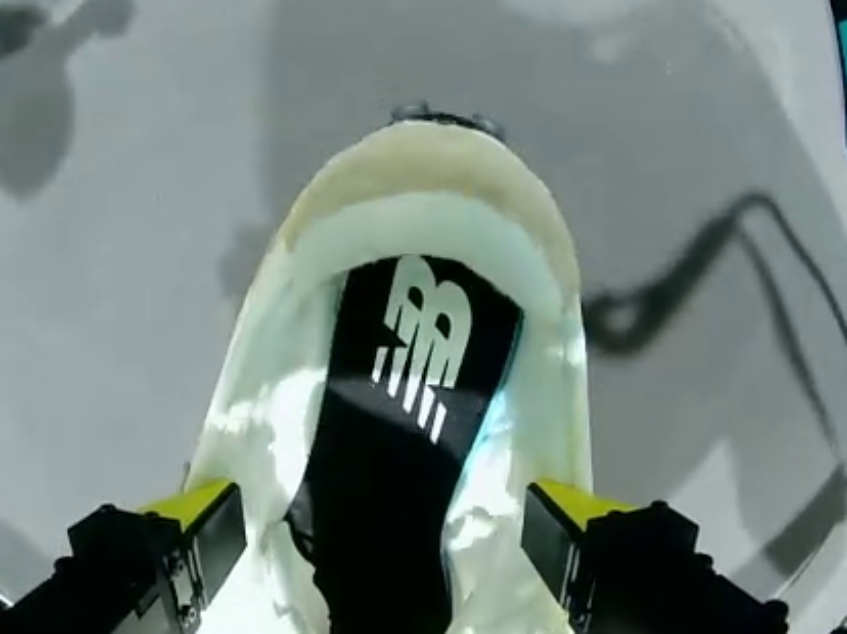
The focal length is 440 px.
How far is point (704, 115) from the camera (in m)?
0.153
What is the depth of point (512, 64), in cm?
15.6
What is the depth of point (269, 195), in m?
0.172
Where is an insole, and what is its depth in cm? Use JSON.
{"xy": [440, 352], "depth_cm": 13.4}
